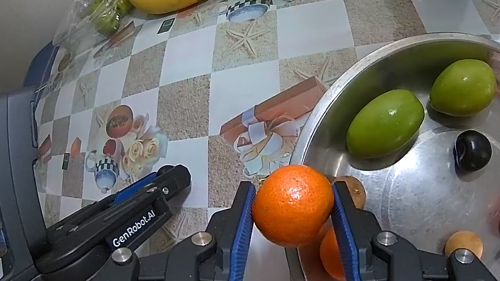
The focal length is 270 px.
Question: If the tan round fruit at (463, 242) gets towed away from the middle of the image, which side goes first, right or left?
Answer: right

Question: To separate the bright orange round mandarin at (293, 204) from the tan round fruit at (463, 242) by inserting the gripper between them, on which side of the tan round fruit at (463, 242) does it enter in the image, right or left?
Answer: left

